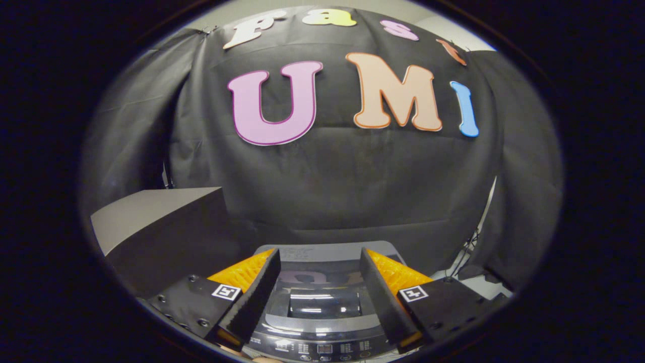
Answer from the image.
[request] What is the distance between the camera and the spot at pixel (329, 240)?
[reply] About 0.575 m from the camera.
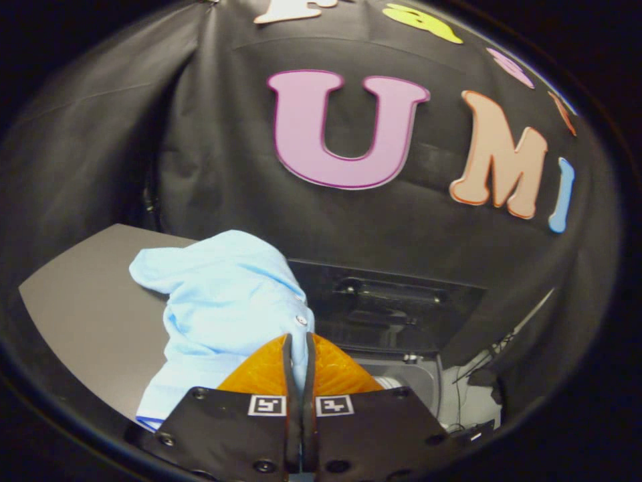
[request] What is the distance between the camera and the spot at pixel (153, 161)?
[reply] About 0.353 m from the camera.
